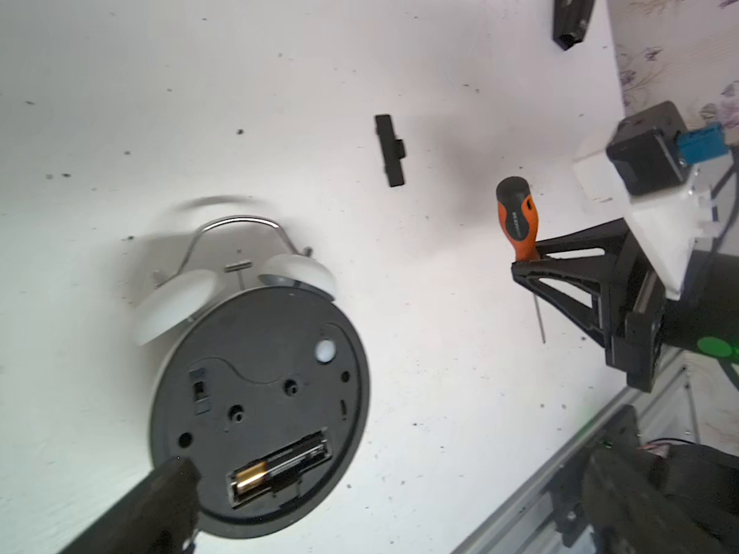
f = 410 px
The battery at (277,468) is positioned to the gripper's left.
The forward offset of the battery at (277,468) from the gripper's fingertips along the approach axis is 8cm.
